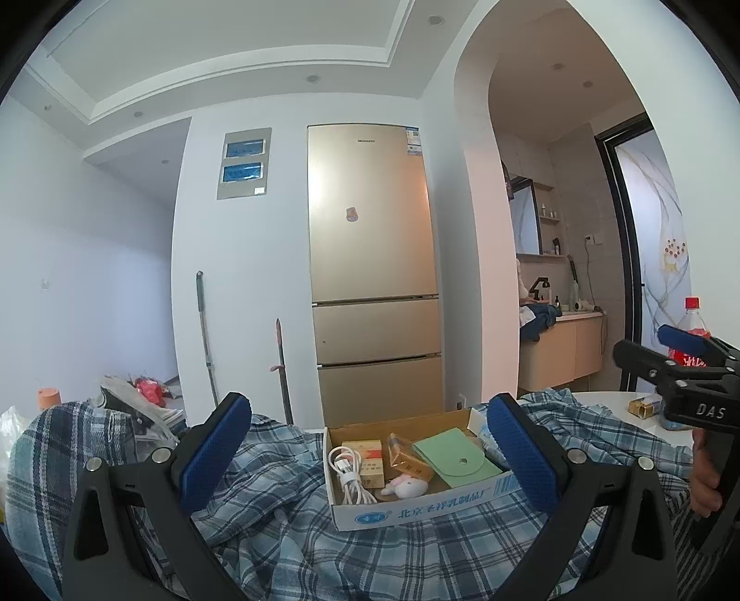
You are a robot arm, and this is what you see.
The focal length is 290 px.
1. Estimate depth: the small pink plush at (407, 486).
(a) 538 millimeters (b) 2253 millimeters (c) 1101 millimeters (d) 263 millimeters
d
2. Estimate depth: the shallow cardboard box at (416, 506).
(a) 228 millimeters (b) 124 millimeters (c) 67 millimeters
a
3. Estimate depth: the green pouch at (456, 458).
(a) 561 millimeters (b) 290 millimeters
b
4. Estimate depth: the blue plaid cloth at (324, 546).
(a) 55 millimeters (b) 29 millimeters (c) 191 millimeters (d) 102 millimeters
c
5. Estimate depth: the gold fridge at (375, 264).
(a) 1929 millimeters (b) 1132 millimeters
b
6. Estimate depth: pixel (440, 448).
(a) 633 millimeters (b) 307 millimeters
b
